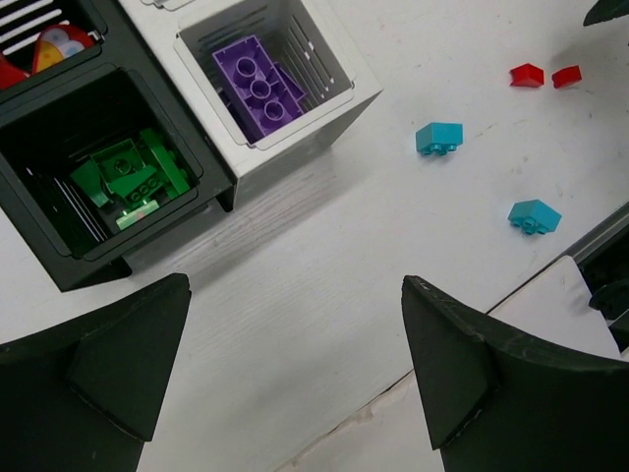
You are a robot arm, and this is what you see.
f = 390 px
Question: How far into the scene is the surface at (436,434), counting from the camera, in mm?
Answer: 110 mm

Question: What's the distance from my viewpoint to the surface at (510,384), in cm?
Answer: 6.9 cm

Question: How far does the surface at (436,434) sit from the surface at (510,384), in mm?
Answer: 50 mm

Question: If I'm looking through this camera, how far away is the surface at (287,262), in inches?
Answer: 13.8 in

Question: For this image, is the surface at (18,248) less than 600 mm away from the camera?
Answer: yes

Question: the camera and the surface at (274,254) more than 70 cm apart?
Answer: no

